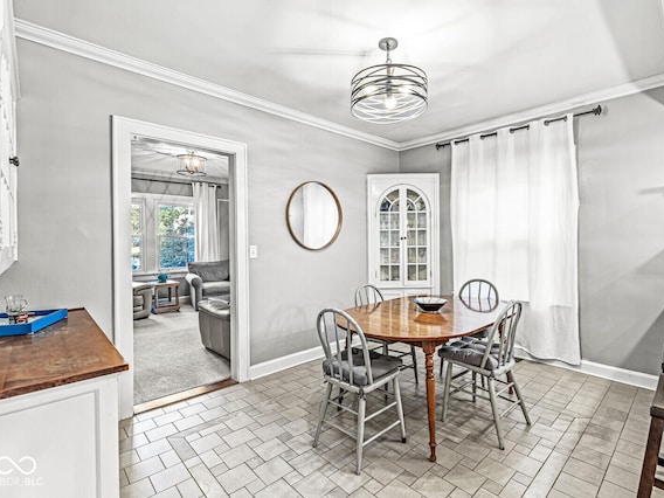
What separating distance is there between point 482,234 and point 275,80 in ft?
8.78

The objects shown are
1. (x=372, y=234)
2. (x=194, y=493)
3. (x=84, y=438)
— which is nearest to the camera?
(x=84, y=438)

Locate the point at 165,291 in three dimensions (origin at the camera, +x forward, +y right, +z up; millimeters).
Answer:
(7224, -3285, -848)

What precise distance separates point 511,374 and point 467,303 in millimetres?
768

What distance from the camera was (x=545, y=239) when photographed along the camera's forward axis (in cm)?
340

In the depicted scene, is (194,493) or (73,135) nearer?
(194,493)

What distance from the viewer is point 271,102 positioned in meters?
3.42

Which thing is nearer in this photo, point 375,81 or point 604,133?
point 375,81

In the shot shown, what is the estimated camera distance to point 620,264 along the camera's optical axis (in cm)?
304

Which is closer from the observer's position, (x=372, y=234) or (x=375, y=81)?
(x=375, y=81)

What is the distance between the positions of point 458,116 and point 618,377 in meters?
2.91

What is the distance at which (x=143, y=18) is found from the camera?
2194mm

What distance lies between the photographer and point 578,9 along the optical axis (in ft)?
6.58

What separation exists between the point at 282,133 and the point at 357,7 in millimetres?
1735

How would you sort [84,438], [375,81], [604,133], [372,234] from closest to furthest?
[84,438]
[375,81]
[604,133]
[372,234]

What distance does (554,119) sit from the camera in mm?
3339

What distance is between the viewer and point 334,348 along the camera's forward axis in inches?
164

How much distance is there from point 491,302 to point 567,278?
823mm

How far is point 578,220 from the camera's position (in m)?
3.26

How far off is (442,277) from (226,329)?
104 inches

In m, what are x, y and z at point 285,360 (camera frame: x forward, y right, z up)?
(3.62, -0.46, -1.13)

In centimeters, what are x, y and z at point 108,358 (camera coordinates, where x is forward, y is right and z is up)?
(135, -82, -40)

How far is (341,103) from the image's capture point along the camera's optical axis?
3.45 metres
